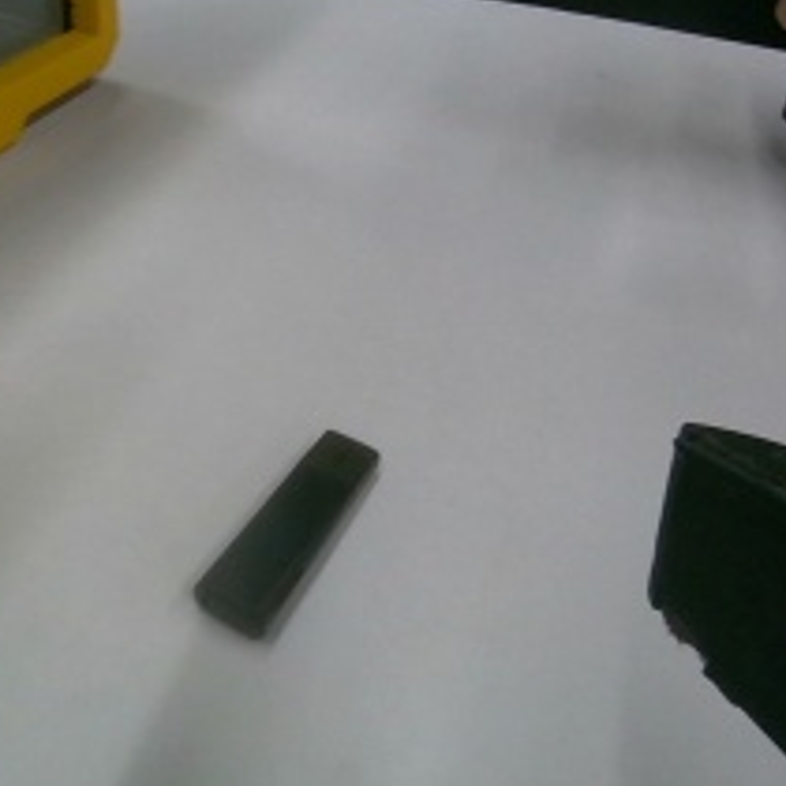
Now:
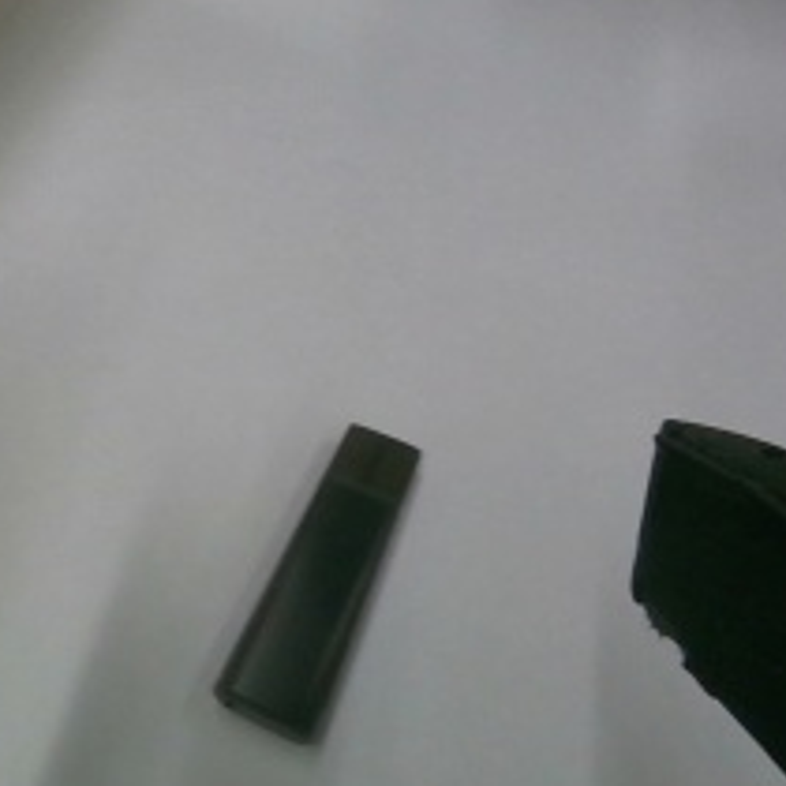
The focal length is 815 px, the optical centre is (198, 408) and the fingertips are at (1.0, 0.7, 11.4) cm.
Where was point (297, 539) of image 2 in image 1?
[274, 497]
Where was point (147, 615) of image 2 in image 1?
[152, 542]
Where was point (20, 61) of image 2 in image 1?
[111, 169]
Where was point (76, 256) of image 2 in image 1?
[132, 302]
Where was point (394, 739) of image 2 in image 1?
[332, 649]
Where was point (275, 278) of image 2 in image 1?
[282, 331]
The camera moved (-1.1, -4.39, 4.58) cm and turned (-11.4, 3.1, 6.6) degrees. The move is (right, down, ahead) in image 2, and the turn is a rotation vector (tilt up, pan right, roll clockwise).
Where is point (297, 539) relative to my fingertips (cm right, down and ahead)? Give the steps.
In image 1: (274, 497)
Lens distortion: small
Corrected for the turn = (274, 497) rotated by (11.4, -3.1, -6.6) degrees = (230, 328)
Shift in y = 328 - 539 = -211 px
Pixels from centre = 328 - 408 = -80 px
Depth = (focal length * move down - pixels from centre * move ahead) / shift = (815 * (-4.39) - (-80) * 4.58) / (-211) = (-3577.85 - (-366.4)) / (-211) = -3211.45 / (-211) = 15.2 cm
Right of the camera = (x - centre x) * depth / focal length = (297 - 198) * 15.2 / 815 = 1.8 cm
Down from the camera = (y - centre y) * depth / focal length = (539 - 408) * 15.2 / 815 = 2.4 cm
Offset = (right, down, depth) - fingertips = (1.8, 2.4, 15.2) - (1.0, 0.7, 11.4) = (0.8, 1.7, 3.8) cm
Between the fingers? no
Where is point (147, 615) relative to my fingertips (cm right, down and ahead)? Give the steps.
In image 1: (152, 542)
Lens distortion: small
Corrected for the turn = (152, 542) rotated by (11.4, -3.1, -6.6) degrees = (115, 386)
Shift in y = 386 - 615 = -229 px
Pixels from centre = 386 - 408 = -22 px
Depth = (focal length * move down - pixels from centre * move ahead) / shift = (815 * (-4.39) - (-22) * 4.58) / (-229) = (-3577.85 - (-100.76)) / (-229) = -3477.09 / (-229) = 15.2 cm
Right of the camera = (x - centre x) * depth / focal length = (147 - 198) * 15.2 / 815 = -1.0 cm
Down from the camera = (y - centre y) * depth / focal length = (615 - 408) * 15.2 / 815 = 3.9 cm
Offset = (right, down, depth) - fingertips = (-1.0, 3.9, 15.2) - (1.0, 0.7, 11.4) = (-2.0, 3.2, 3.8) cm
Between the fingers? no
